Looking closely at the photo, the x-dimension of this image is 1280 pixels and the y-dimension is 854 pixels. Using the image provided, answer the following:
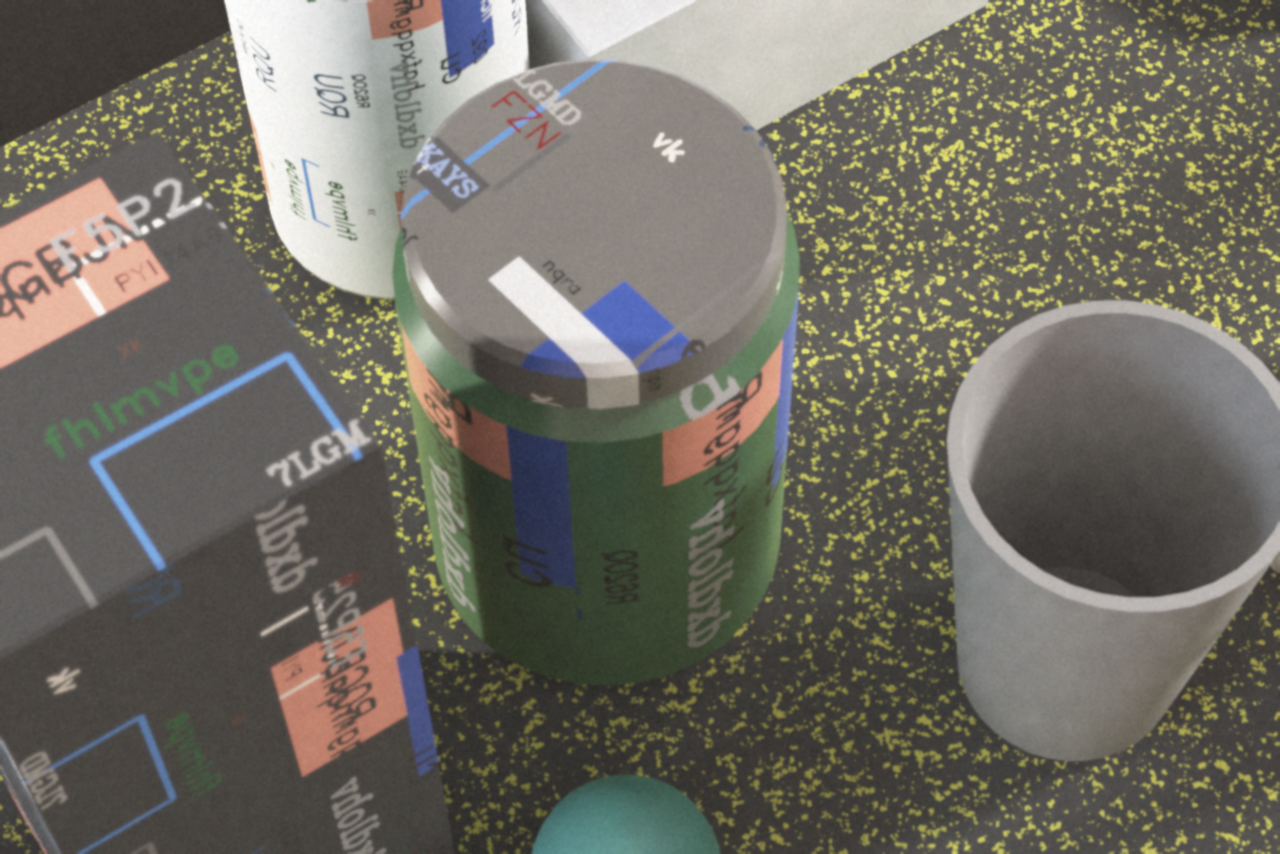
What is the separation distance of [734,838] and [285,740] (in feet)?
0.482

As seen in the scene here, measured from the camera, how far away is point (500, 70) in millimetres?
614

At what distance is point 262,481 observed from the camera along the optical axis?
421 mm

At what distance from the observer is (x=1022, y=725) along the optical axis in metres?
0.597

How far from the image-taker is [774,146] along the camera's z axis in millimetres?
694

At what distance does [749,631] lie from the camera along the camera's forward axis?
2.053 feet

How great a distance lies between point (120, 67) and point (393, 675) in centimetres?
82.9

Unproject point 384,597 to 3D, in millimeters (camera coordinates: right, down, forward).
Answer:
(-43, 29, 465)

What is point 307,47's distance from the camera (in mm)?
585

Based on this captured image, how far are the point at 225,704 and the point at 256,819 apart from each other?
49mm

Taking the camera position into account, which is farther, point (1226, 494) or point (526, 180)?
point (1226, 494)

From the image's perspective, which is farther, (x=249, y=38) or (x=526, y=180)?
(x=249, y=38)

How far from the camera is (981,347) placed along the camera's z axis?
26.11 inches

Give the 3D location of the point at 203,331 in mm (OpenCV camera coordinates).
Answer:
(-69, -15, 435)

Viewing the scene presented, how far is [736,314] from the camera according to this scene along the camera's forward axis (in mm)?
511

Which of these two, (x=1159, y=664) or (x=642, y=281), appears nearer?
(x=642, y=281)

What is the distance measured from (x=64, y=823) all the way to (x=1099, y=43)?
0.367m
